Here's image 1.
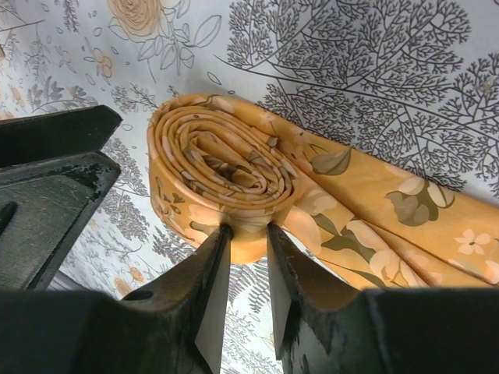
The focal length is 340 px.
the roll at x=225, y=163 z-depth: 14.6 centimetres.
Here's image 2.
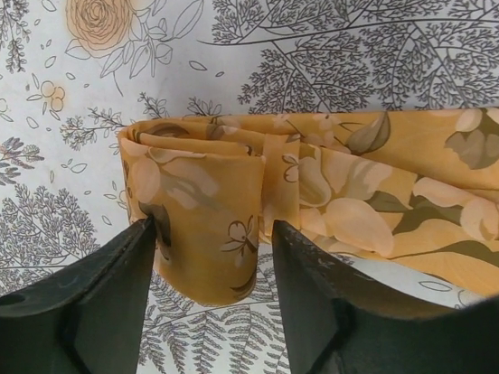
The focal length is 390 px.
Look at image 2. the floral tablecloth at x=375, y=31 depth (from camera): 14.7 centimetres.
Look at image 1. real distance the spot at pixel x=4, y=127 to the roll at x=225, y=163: 11.6 centimetres.
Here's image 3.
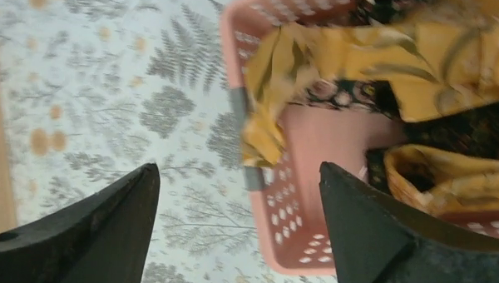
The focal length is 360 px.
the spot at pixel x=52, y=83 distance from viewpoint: 47.2 centimetres.
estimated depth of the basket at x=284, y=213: 30.1 centimetres.
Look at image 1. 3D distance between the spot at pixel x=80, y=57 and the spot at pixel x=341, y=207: 18.6 centimetres.
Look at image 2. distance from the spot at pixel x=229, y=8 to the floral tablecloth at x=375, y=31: 6.0 centimetres.
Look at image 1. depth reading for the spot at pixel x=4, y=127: 16.9 centimetres.
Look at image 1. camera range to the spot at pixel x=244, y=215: 13.5 centimetres.
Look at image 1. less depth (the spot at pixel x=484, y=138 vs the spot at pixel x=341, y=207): The spot at pixel x=484, y=138.
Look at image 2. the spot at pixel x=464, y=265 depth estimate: 14.9 centimetres.
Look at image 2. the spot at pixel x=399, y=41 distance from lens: 14.6 centimetres.
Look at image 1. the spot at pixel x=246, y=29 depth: 14.0 centimetres.
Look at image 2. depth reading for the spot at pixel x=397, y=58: 14.7 centimetres.
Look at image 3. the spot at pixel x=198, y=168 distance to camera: 39.1 centimetres.
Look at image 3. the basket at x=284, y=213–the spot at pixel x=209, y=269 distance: 14.4 centimetres.
